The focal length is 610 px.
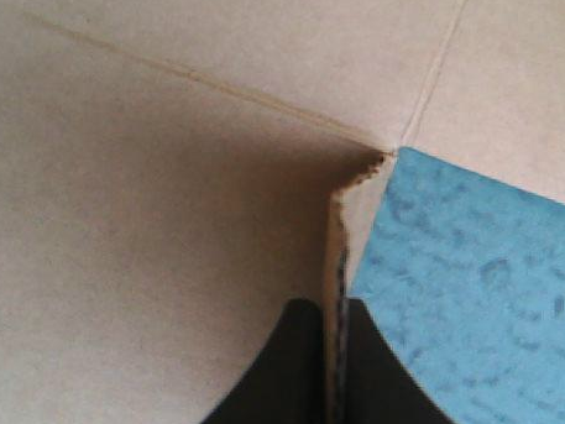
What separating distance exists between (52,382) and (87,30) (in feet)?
0.26

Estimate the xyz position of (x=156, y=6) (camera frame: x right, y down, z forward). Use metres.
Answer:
(-0.027, -0.045, 0.133)

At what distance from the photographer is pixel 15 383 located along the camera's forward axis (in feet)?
0.47

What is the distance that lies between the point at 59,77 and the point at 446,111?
0.09 m

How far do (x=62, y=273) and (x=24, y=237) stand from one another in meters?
0.01

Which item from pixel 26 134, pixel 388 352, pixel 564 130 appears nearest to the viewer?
pixel 388 352

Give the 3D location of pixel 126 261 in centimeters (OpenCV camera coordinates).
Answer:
(-3.6, 1.1, 14.4)

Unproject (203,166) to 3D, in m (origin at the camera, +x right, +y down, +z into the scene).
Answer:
(-0.018, -0.011, 0.144)

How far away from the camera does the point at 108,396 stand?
15.1 cm

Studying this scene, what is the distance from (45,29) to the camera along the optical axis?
0.422ft

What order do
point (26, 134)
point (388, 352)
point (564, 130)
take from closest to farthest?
point (388, 352) → point (26, 134) → point (564, 130)

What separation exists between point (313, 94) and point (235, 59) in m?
0.02

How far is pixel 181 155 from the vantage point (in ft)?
0.47

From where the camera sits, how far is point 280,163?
148mm

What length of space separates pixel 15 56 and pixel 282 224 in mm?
69

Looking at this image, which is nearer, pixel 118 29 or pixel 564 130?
pixel 118 29

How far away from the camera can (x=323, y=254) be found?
15.6 centimetres

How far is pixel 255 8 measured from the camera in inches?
5.45

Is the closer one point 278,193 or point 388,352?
point 388,352

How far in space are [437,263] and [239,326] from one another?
0.181 feet

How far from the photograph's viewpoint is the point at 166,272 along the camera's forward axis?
14.7 cm

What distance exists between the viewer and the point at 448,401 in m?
0.17
